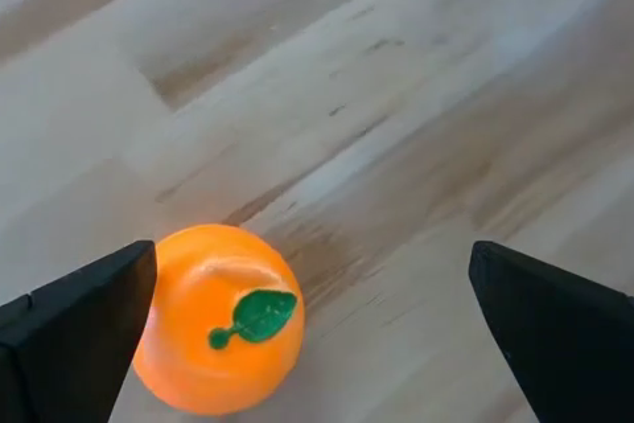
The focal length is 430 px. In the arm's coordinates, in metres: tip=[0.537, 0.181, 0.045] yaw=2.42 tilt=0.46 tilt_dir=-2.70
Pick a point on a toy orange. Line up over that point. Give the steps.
Toy orange: at (221, 341)
Spot straight below the gripper: (290, 252)
Offset right in the image ≈ -0.025 m
Offset up in the image ≈ -0.021 m
Image right, in the arm's axes = (cos(yaw), sin(yaw)) = (cos(2.42), sin(2.42)) = (-0.751, 0.661)
Image up, in the arm's axes = (-sin(yaw), cos(yaw)) = (-0.661, -0.751)
Move = offset right × image right + offset up × image up = -0.025 × (-0.751, 0.661) + (-0.021) × (-0.661, -0.751) = (0.033, -0.001) m
Target = tip + move = (0.537, 0.181) + (0.033, -0.001) = (0.570, 0.180) m
Length of the move = √(0.033² + (-0.001)²) = 0.033 m
Lined up before moving (within 0.02 m)? 0.033 ≥ 0.02, so no
